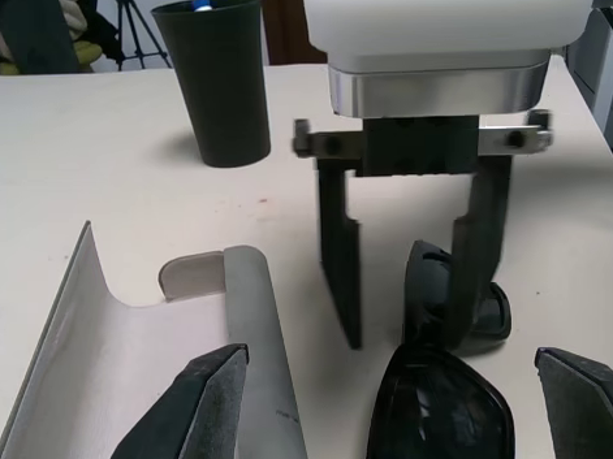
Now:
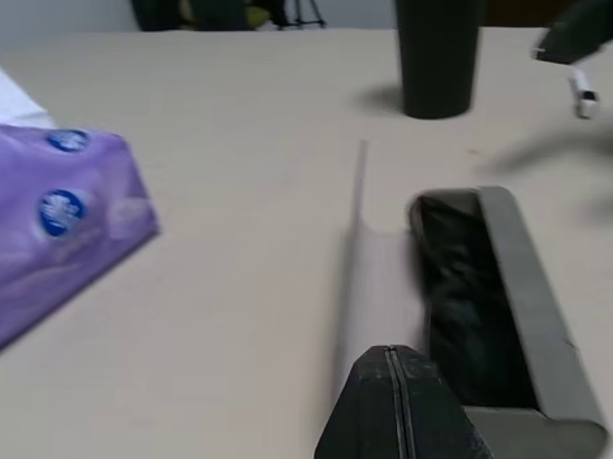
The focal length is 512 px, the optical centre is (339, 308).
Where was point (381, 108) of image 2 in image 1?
[182, 157]
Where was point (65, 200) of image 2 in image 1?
out of view
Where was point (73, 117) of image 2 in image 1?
out of view
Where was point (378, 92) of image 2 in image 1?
[181, 140]
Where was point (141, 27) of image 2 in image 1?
out of view
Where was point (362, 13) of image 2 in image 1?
hidden
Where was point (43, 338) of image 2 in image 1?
out of view
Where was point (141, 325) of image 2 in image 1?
out of view
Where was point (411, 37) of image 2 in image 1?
[189, 90]
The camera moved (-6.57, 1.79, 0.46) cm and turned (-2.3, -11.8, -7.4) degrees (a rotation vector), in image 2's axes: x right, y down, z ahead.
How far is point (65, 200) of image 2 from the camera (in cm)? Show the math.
In image 1: out of view, so can't triangulate
Depth by eye ≈ 25.1 cm
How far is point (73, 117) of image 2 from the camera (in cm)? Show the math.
In image 1: out of view, so can't triangulate
Depth by eye ≈ 53.9 cm
